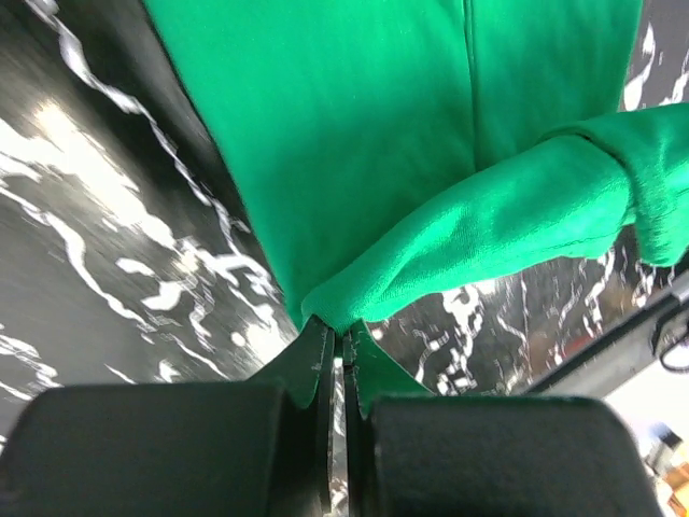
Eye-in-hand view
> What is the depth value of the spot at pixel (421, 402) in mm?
39 mm.
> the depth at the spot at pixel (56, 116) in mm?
138 mm.
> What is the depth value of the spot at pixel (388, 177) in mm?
192 mm.
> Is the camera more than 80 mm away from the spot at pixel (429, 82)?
Yes.
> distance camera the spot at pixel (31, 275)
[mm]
162 mm.
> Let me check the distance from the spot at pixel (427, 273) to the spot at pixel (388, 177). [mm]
64 mm.
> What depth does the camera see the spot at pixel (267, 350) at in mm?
238 mm.
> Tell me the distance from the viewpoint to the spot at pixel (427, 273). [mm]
145 mm.
